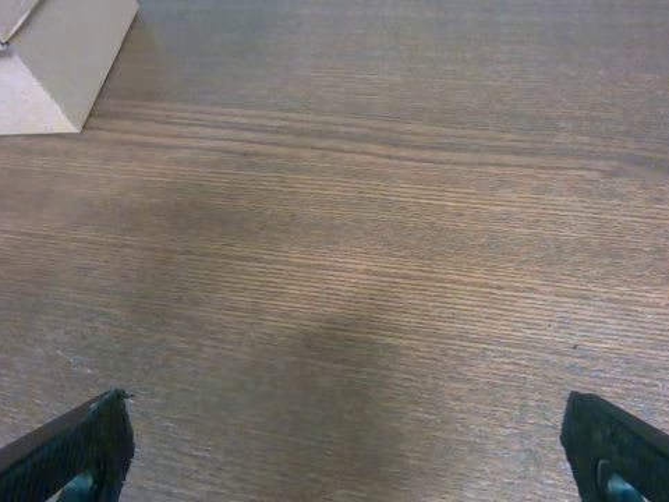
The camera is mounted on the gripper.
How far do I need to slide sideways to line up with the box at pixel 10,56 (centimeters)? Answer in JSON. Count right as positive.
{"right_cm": -17.7}
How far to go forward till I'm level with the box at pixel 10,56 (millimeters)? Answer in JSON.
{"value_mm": 177}
